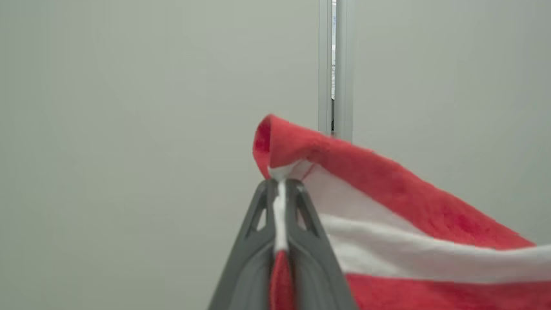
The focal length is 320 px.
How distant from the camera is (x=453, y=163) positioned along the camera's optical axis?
0.721 m

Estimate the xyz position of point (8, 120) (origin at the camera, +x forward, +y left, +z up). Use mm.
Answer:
(528, 441, 57)

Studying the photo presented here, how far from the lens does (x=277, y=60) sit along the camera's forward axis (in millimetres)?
635

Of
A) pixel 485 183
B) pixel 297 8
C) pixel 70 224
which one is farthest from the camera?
pixel 485 183

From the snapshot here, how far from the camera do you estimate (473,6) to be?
0.720 meters

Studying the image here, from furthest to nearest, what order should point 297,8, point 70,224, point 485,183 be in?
point 485,183
point 297,8
point 70,224

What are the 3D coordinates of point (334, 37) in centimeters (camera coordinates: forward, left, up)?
(66.0, -12.2, 24.1)

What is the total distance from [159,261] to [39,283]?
0.646ft

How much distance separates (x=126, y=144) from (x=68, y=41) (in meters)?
0.198

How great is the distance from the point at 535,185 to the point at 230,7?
84.7 cm

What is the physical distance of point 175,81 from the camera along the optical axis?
59.0 centimetres

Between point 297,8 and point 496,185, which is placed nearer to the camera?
point 297,8

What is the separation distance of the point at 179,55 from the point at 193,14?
0.267 ft

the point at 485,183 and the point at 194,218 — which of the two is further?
the point at 485,183

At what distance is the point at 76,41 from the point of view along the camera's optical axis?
0.553 meters

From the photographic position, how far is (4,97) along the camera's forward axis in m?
0.528

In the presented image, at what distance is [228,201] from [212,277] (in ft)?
0.480

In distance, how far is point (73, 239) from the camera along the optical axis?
546mm

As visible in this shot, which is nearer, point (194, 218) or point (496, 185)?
point (194, 218)

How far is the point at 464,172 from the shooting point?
28.61 inches

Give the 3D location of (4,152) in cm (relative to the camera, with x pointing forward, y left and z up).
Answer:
(52.6, 44.7, 0.4)

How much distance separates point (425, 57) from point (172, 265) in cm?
68.5

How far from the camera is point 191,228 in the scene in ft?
1.937
